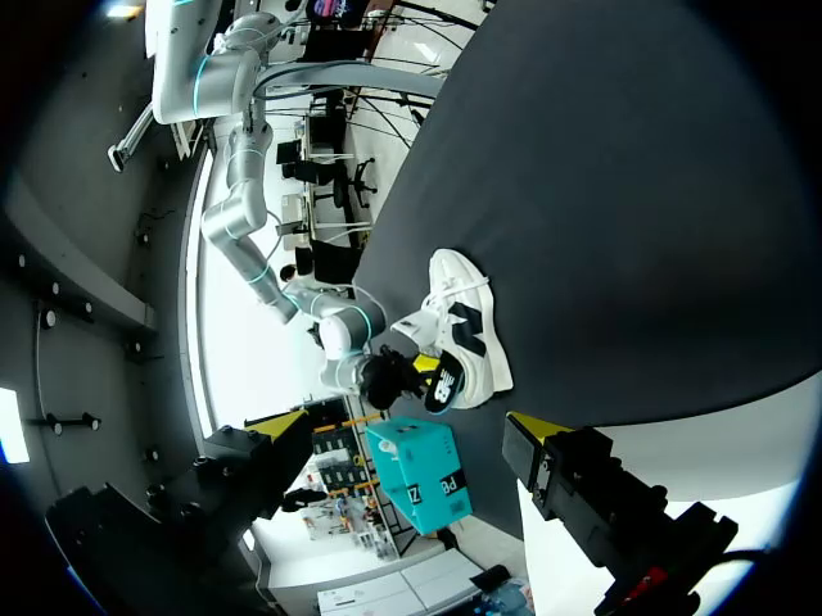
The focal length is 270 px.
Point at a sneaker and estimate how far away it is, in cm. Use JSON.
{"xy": [452, 321], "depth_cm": 43.4}
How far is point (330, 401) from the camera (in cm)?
281.7
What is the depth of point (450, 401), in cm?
42.1
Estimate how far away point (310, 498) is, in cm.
214.6
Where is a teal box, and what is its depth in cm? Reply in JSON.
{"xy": [420, 474], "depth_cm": 58.7}
